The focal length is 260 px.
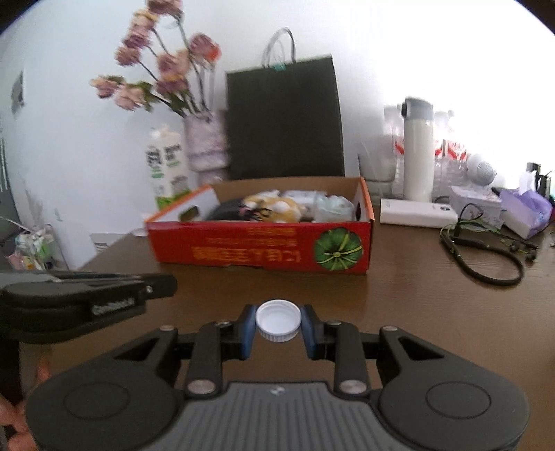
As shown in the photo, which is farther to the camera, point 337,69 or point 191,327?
point 337,69

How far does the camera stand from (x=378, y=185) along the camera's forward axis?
49.7 cm

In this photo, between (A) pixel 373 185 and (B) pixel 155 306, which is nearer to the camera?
(B) pixel 155 306

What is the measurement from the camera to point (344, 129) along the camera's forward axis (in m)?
0.56

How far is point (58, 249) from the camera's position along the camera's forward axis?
51.41 inches

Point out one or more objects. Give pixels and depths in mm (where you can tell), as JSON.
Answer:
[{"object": "purple tissue pack", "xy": [524, 208]}, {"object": "white power bank", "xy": [418, 213], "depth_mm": 398}, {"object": "green-black cord", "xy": [486, 257]}, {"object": "white bottle cap", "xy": [278, 320], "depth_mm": 125}]

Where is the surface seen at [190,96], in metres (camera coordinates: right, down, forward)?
(-0.203, -0.353, 0.493)

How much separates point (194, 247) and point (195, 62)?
0.41 metres

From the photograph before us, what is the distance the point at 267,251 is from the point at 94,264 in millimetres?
365

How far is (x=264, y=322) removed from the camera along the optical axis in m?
0.12

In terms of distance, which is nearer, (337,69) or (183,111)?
(337,69)

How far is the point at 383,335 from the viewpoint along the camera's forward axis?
8.5 cm

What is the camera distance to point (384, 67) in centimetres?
45.3

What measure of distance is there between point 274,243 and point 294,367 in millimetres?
154

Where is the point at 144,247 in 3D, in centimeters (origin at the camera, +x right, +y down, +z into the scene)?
(-25.9, -0.5, 45.1)

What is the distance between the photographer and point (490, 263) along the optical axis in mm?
282

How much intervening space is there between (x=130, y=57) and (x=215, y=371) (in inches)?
27.83

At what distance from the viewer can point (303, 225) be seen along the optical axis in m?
0.29
